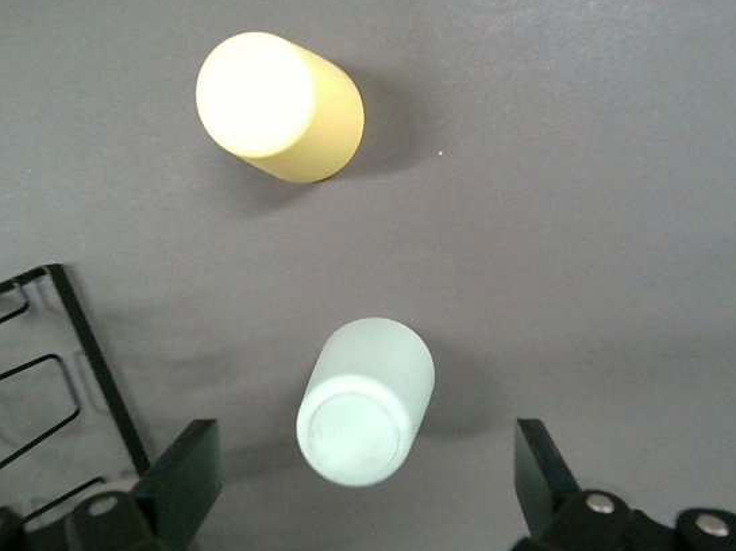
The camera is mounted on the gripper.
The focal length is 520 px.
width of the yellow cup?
0.058 metres
